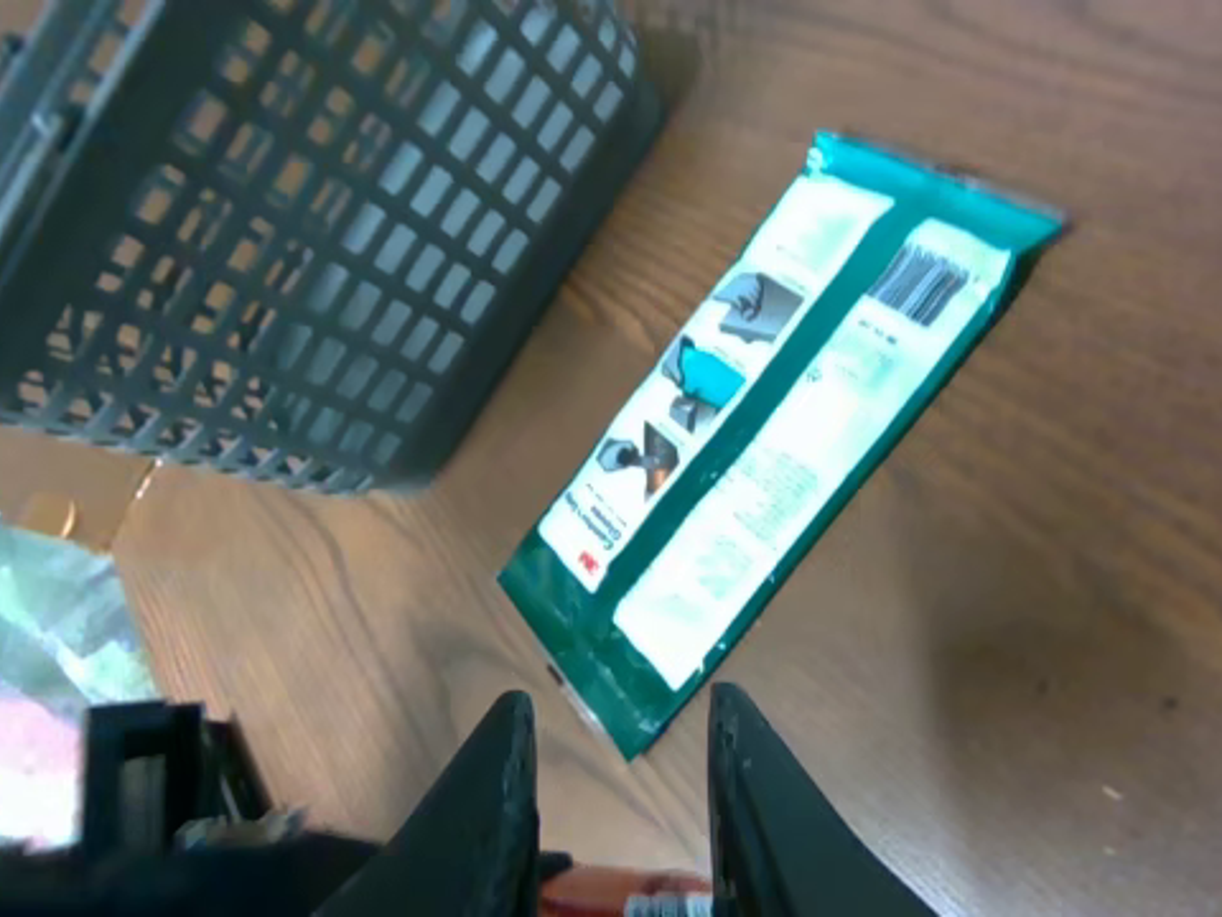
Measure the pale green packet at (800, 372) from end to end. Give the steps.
True size ≈ 30.4 cm
Endpoints: (570, 688), (946, 173)
Size in the image = √((946 - 570)² + (688 - 173)²) = 638 px
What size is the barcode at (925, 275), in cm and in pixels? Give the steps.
True size ≈ 3.0 cm
Endpoints: (901, 312), (939, 255)
Size in the image = √((939 - 901)² + (312 - 255)²) = 69 px
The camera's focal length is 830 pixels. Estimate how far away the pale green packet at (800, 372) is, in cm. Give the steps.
Depth = focal length · true size / size in the image = 830 · 30.4 / 638 = 39.5 cm
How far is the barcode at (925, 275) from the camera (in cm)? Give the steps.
Depth = focal length · true size / size in the image = 830 · 3.0 / 69 = 36.1 cm
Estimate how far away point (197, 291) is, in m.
0.384
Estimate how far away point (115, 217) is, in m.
0.342
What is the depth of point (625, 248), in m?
0.515
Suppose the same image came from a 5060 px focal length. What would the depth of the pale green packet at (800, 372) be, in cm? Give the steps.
Depth = focal length · true size / size in the image = 5060 · 30.4 / 638 = 241.1 cm
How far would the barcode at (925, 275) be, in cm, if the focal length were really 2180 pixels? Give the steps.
Depth = focal length · true size / size in the image = 2180 · 3.0 / 69 = 94.8 cm
